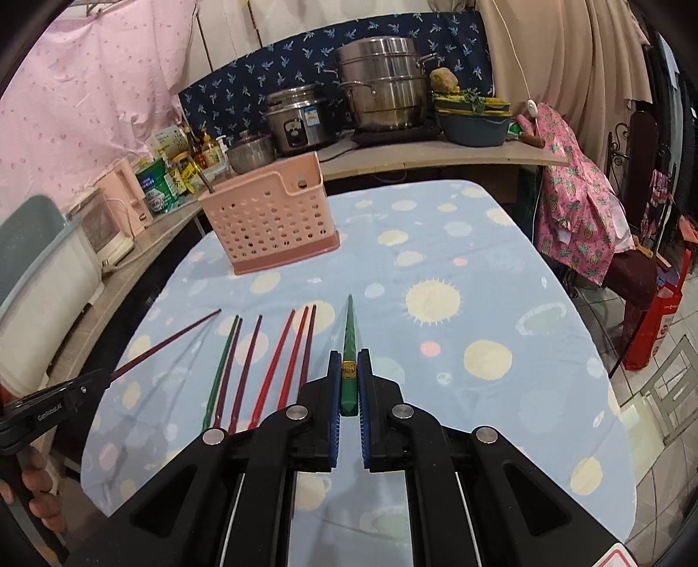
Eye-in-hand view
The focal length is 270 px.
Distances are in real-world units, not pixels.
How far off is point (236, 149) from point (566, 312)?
39.9 in

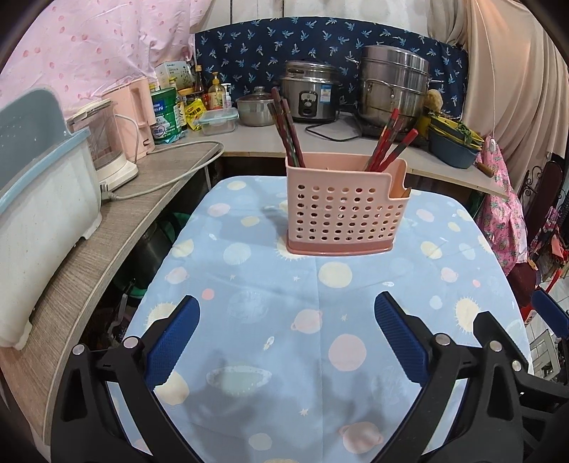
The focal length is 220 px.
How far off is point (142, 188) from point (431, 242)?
24.1 in

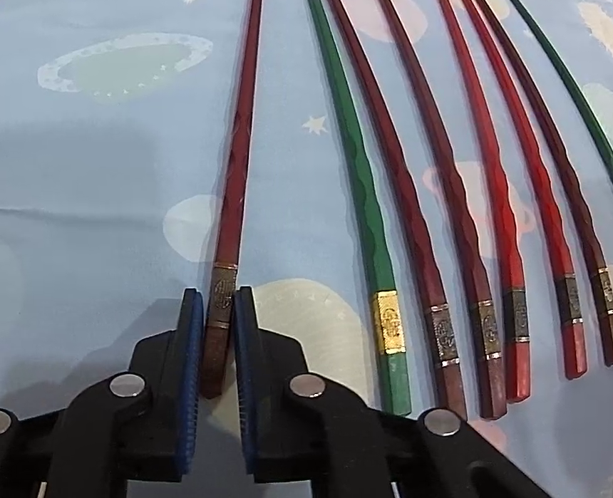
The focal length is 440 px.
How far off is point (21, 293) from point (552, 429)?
7.4 in

